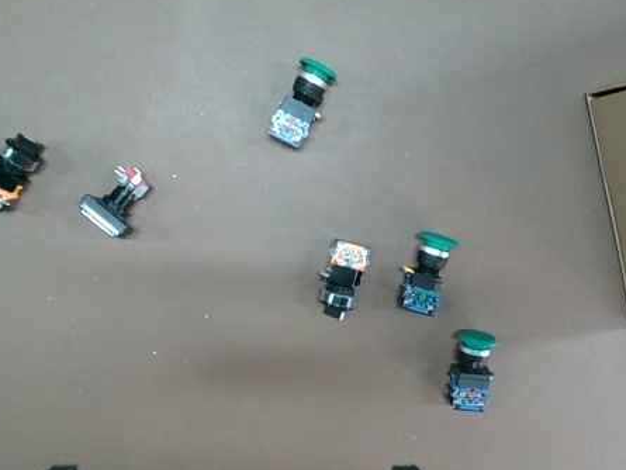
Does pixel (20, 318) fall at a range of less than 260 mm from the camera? No
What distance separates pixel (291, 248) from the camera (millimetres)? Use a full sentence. The camera sees pixel (291, 248) at a depth of 547 mm.
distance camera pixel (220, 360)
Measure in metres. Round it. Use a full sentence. Pixel (220, 360) sits 0.55 m from the camera.
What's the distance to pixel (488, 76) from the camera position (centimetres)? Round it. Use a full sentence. Measured from the camera, pixel (488, 76) is 54 cm away.
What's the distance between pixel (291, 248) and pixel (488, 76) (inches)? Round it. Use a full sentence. The distance from pixel (291, 248) to pixel (488, 76) is 10 in.
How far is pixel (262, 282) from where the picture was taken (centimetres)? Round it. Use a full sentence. In camera coordinates, pixel (262, 282) has a depth of 55 cm.
